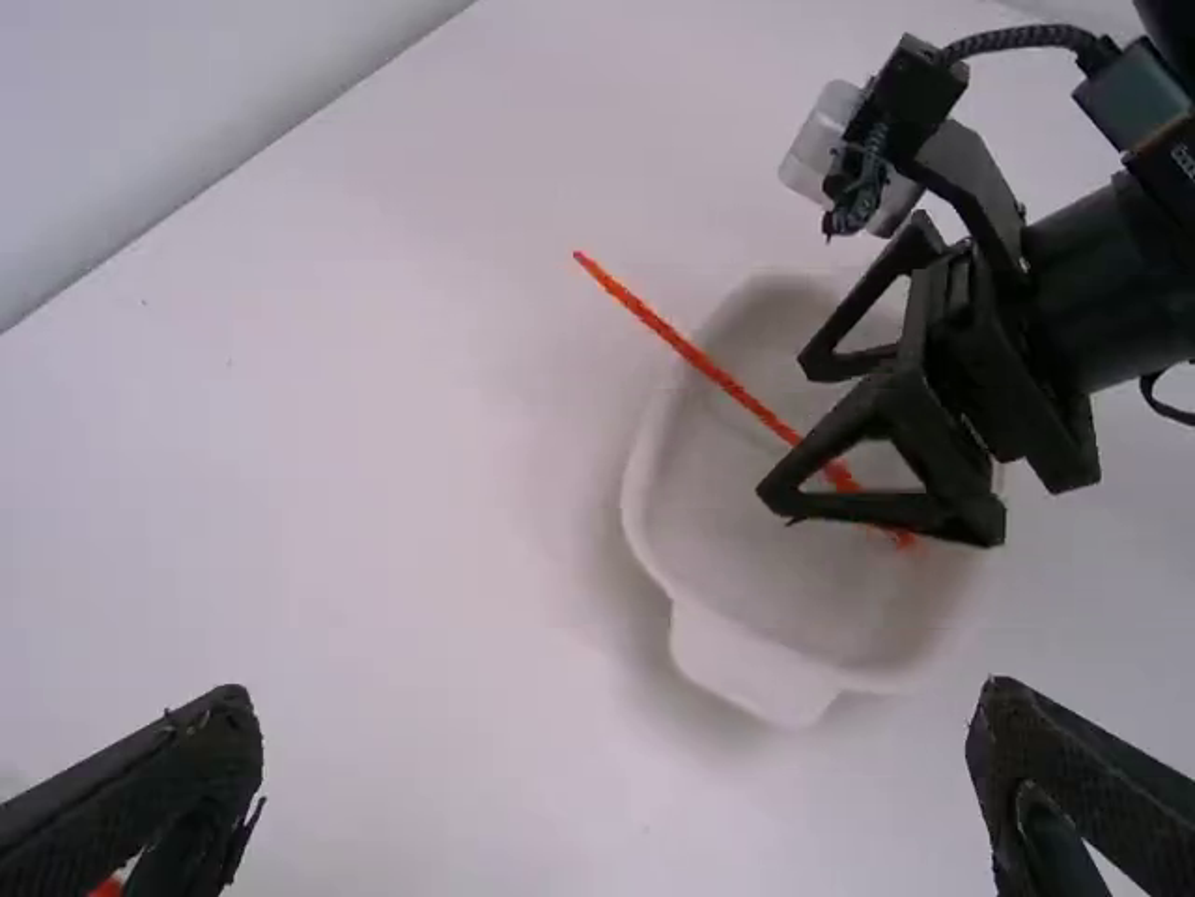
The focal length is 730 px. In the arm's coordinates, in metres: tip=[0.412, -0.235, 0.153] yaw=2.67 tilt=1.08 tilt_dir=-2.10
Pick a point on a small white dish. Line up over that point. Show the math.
Small white dish: at (747, 669)
Going straight down, the gripper lands at: (556, 875)
Error right in the image ≈ 0.062 m
Error up in the image ≈ 0.059 m
Image right, in the arm's axes = (cos(yaw), sin(yaw)) = (cos(2.67), sin(2.67)) = (-0.891, 0.454)
Image up, in the arm's axes = (-sin(yaw), cos(yaw)) = (-0.454, -0.891)
Move = error right × image right + error up × image up = 0.062 × (-0.891, 0.454) + 0.059 × (-0.454, -0.891) = (-0.082, -0.024) m
Goal = tip + move = (0.412, -0.235) + (-0.082, -0.024) = (0.330, -0.259) m
Length of the move = √((-0.082)² + (-0.024)²) = 0.085 m
Lined up before the move (within 0.02 m)? 0.085 ≥ 0.02, so no
